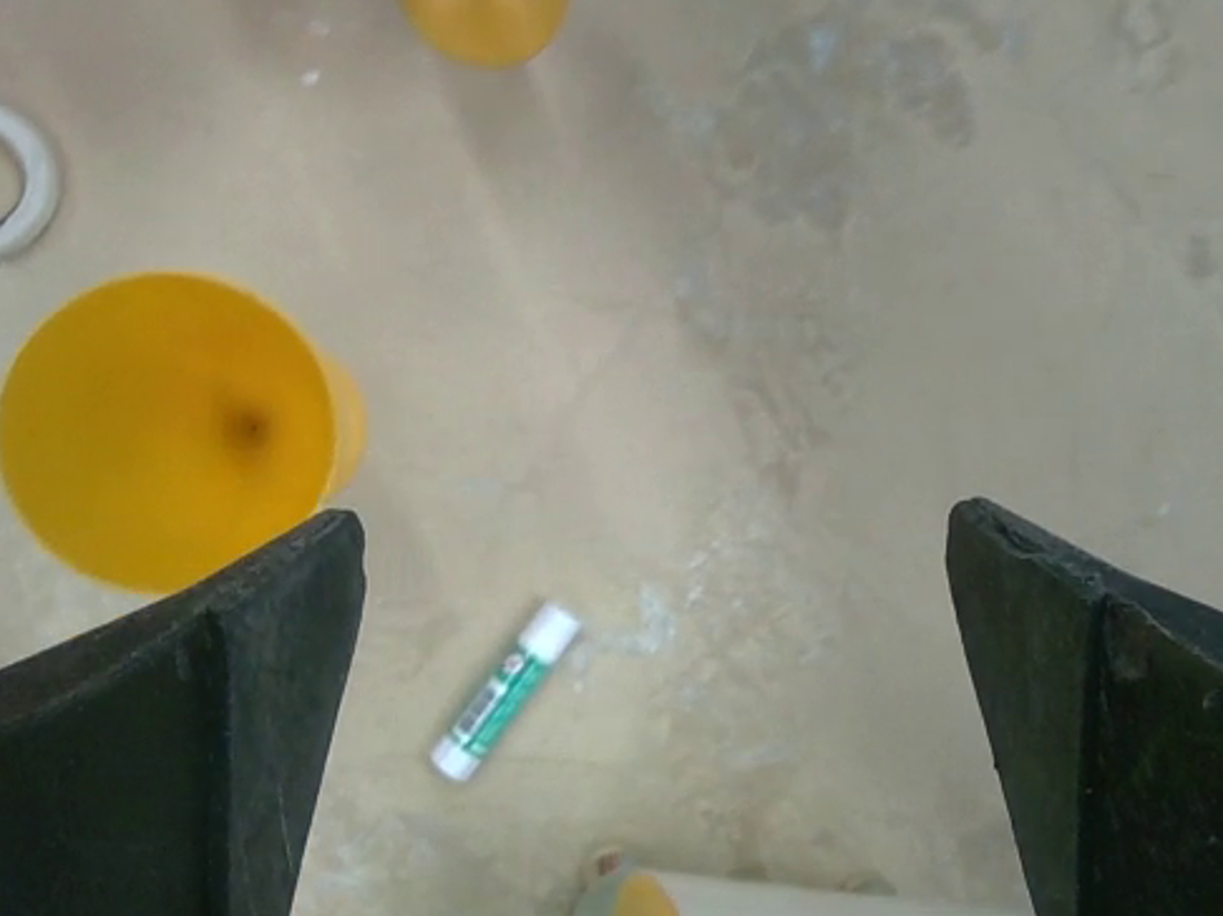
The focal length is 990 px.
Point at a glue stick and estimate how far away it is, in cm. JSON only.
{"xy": [547, 637], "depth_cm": 42.0}
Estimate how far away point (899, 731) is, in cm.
47.9
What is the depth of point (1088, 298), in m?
0.510
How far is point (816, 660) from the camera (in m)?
0.469
